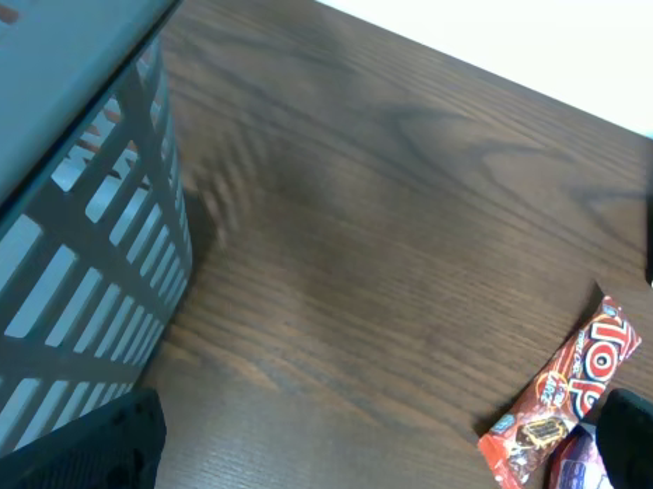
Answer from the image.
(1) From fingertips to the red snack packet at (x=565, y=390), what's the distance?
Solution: I'd put it at 0.298 metres.
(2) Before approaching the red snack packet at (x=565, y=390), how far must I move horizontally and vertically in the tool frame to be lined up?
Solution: The gripper should go 0.142 metres right and 0.175 metres down.
